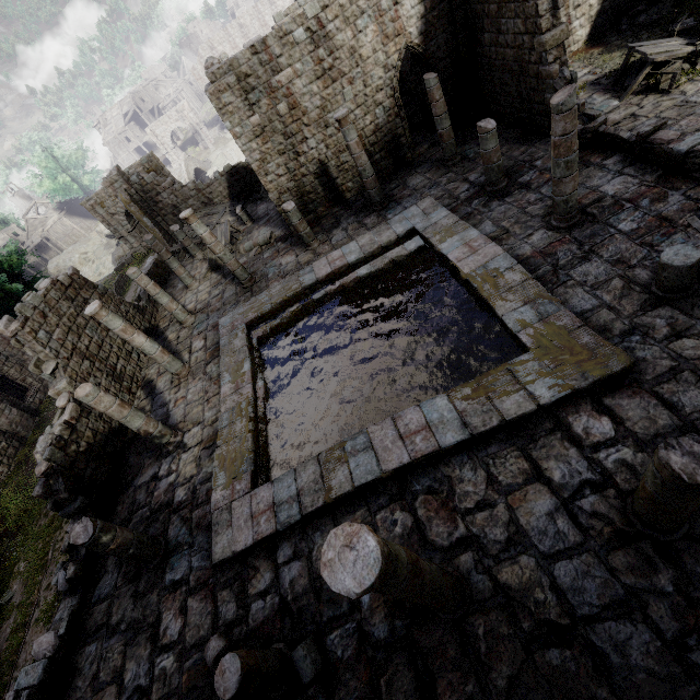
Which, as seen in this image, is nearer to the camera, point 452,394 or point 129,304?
point 452,394

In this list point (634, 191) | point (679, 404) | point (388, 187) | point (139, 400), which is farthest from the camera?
point (388, 187)

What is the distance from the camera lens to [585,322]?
791 centimetres

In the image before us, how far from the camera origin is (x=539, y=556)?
572 centimetres

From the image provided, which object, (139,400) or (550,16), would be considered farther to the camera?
(139,400)

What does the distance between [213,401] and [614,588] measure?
11391 mm

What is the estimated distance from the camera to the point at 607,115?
40.0ft

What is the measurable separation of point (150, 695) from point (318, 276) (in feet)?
39.7

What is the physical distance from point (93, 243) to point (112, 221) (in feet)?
115

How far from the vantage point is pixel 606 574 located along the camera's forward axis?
207 inches

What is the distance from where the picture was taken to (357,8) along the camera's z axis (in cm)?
1320

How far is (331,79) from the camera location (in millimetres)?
14391

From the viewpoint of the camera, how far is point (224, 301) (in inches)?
651

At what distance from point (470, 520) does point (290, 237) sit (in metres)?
15.2

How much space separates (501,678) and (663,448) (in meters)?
4.03

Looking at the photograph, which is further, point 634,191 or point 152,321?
point 152,321

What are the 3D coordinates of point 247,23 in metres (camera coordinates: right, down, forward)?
(-13.97, -44.60, 47.81)

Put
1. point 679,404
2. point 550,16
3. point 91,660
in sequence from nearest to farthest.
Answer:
point 679,404 → point 91,660 → point 550,16

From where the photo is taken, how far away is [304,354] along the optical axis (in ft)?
39.5

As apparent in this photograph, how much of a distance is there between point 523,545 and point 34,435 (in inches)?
1051

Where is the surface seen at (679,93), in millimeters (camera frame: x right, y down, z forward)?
(10526, -8187, 11172)

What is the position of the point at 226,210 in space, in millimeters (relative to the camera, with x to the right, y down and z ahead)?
(-8498, -9631, 24172)

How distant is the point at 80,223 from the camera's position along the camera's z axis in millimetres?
64688
